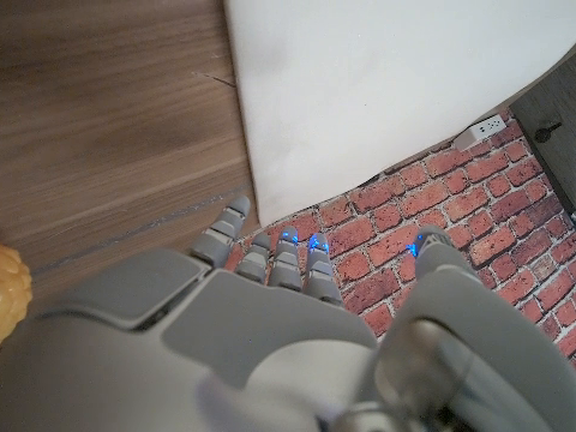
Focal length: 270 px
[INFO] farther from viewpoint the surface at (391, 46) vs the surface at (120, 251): the surface at (120, 251)
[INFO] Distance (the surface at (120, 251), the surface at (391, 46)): 41.7 centimeters
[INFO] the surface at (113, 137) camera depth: 21.4 centimeters
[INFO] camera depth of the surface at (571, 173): 149.9 centimeters
